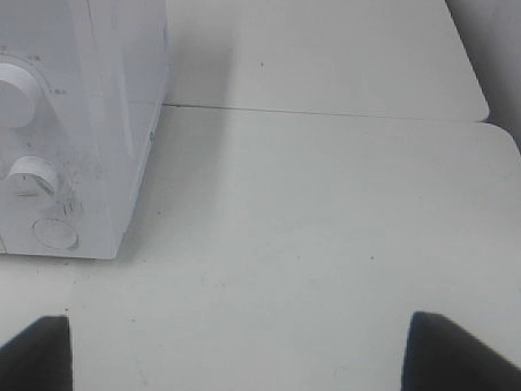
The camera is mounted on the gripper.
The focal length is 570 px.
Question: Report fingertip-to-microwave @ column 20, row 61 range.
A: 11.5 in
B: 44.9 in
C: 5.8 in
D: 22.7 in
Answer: A: 11.5 in

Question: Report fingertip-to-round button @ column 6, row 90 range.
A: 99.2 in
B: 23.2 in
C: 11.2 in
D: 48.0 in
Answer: C: 11.2 in

